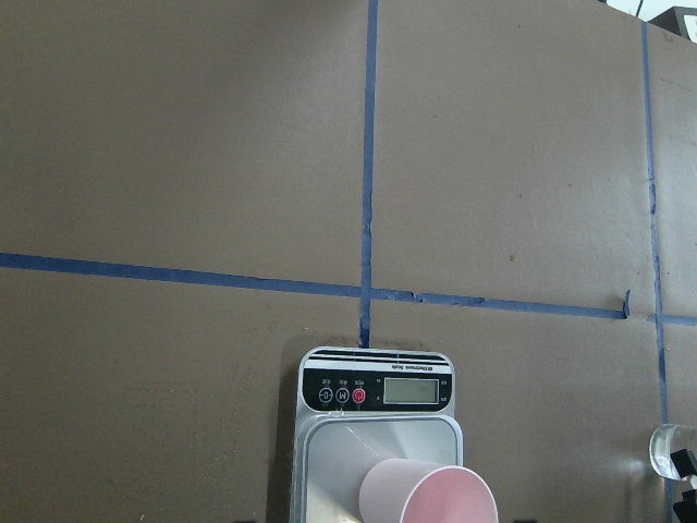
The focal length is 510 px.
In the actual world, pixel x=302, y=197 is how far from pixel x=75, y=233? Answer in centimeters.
It comes to 18 cm.

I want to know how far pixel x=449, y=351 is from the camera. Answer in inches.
I'd estimate 19 in.

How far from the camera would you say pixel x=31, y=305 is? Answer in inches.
Looks like 14 in.

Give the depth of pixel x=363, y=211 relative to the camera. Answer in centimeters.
That's 47 cm.

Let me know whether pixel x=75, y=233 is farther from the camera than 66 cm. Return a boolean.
false

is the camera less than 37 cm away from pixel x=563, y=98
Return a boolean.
false

